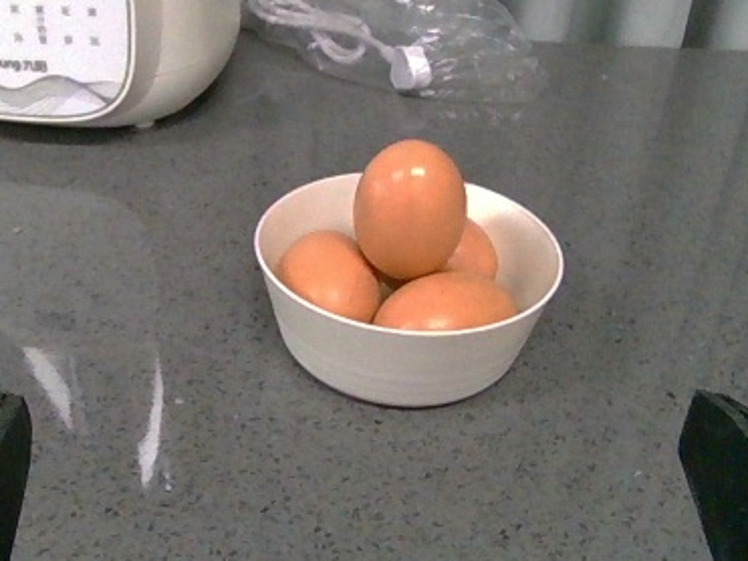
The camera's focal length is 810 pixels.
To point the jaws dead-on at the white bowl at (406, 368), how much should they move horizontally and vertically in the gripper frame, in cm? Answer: 3.7 to the right, 11.1 down
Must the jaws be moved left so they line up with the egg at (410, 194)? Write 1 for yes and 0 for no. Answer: 0
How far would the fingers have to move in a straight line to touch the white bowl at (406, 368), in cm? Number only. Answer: 18.6
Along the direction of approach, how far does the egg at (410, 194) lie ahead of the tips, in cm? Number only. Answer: 18.5
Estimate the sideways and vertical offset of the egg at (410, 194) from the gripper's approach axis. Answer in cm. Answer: 4.0 to the right, 6.4 down
